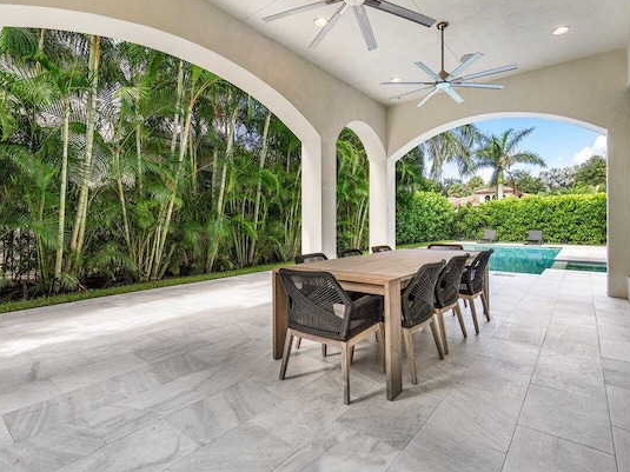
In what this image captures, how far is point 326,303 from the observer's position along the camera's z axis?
6.69ft

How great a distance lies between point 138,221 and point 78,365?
292 centimetres

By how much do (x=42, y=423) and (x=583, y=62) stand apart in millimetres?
7201

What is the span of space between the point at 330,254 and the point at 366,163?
14.4ft

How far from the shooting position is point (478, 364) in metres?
2.50

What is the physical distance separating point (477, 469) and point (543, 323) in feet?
8.52

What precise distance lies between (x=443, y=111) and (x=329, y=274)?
18.9ft

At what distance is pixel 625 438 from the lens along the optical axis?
1633 millimetres

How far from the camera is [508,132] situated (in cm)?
1699

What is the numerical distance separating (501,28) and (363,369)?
14.8 feet

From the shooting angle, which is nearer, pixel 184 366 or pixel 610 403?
pixel 610 403

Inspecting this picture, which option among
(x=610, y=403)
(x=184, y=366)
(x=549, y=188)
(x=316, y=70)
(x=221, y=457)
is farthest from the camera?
(x=549, y=188)

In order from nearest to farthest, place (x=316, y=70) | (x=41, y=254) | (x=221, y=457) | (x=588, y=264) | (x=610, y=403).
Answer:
(x=221, y=457), (x=610, y=403), (x=41, y=254), (x=316, y=70), (x=588, y=264)

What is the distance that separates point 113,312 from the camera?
387cm

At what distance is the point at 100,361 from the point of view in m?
2.56

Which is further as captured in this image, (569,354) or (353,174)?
(353,174)

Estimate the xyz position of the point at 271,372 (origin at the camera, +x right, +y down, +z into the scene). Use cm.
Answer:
(-30, 94, 239)

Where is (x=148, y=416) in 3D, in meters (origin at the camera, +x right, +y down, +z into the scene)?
(-0.88, 0.96, 1.84)

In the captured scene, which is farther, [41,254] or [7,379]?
[41,254]

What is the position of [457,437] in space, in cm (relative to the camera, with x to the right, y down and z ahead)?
(67, 95, 165)

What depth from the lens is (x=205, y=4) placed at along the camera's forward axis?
12.6ft

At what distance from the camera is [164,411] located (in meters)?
1.89

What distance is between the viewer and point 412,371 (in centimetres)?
221
